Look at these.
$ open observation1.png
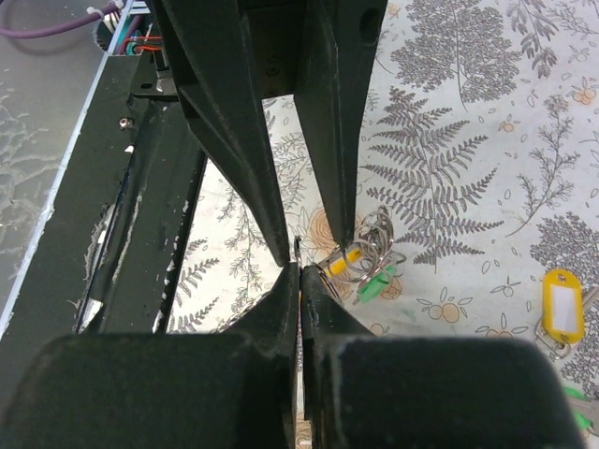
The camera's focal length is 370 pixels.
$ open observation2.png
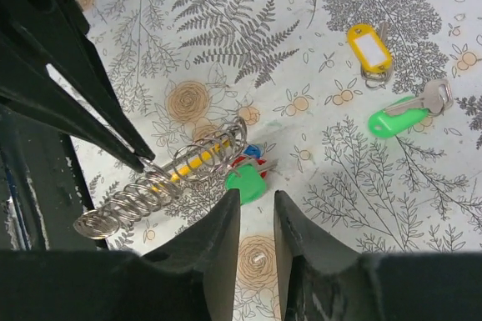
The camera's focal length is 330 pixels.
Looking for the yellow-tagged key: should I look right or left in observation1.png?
Right.

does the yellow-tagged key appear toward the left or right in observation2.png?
Right.

